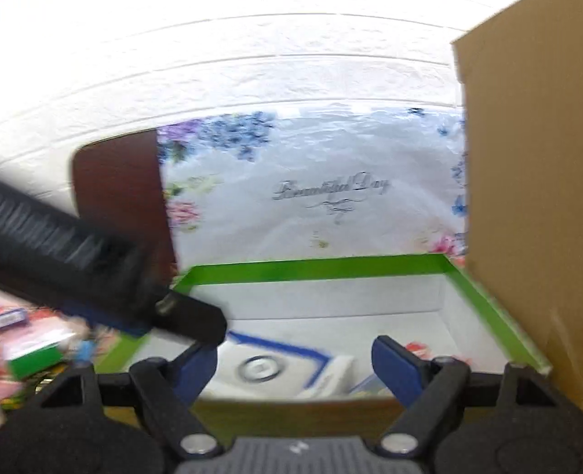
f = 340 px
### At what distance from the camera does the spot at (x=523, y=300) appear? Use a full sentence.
The spot at (x=523, y=300) has a depth from the camera of 17.1 cm.

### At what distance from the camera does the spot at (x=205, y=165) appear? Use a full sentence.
The spot at (x=205, y=165) has a depth from the camera of 46.0 cm.

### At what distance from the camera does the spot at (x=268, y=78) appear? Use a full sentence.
The spot at (x=268, y=78) has a depth from the camera of 46.6 cm.

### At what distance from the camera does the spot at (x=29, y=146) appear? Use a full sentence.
The spot at (x=29, y=146) has a depth from the camera of 44.7 cm.

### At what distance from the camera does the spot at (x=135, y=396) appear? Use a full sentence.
The spot at (x=135, y=396) has a depth from the camera of 7.7 cm.

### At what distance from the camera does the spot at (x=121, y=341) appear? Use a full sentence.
The spot at (x=121, y=341) has a depth from the camera of 22.4 cm.

